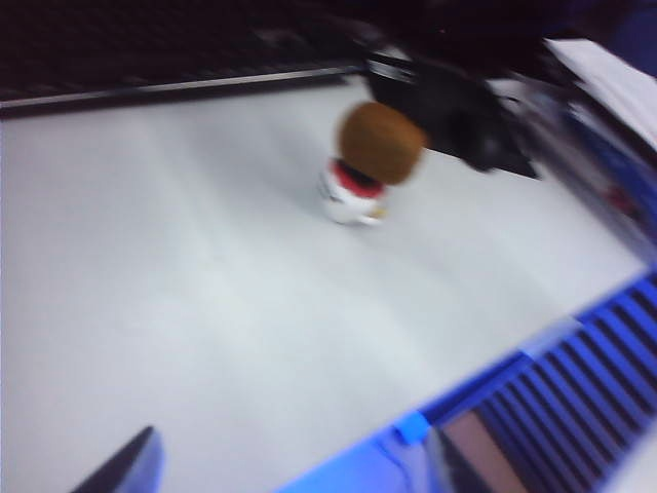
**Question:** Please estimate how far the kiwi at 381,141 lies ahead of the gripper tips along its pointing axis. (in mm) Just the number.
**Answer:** 276

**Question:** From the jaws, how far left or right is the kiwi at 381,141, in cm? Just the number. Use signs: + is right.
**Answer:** +3.9

